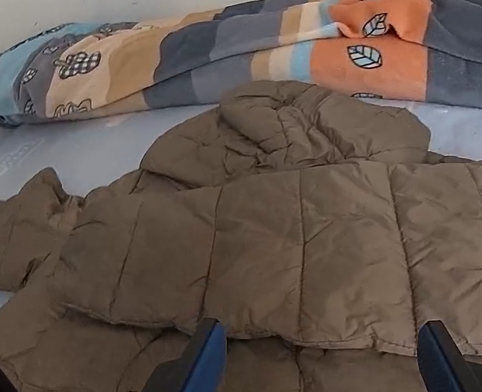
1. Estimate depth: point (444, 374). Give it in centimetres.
Its depth is about 7.7cm.
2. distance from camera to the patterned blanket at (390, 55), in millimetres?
Maybe 502mm.
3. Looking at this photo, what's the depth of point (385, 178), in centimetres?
Looks like 30.2cm.
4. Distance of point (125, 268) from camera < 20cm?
No
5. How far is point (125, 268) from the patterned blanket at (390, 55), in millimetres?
About 446mm.
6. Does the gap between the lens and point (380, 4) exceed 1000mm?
No
